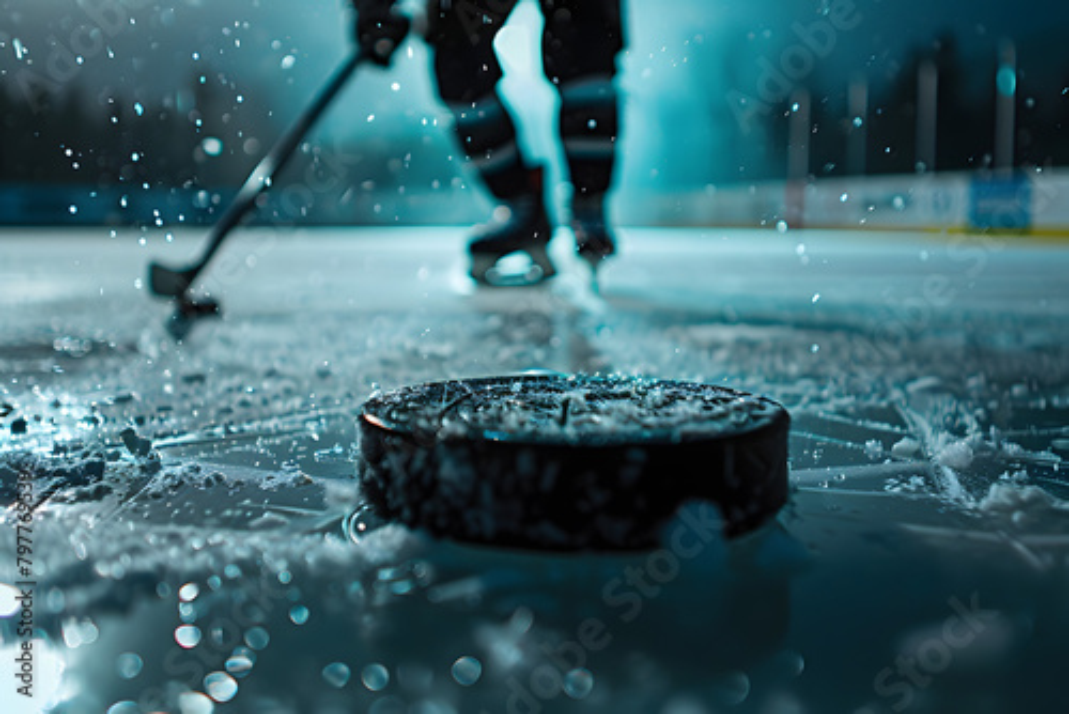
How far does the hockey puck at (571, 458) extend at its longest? 0.076 m
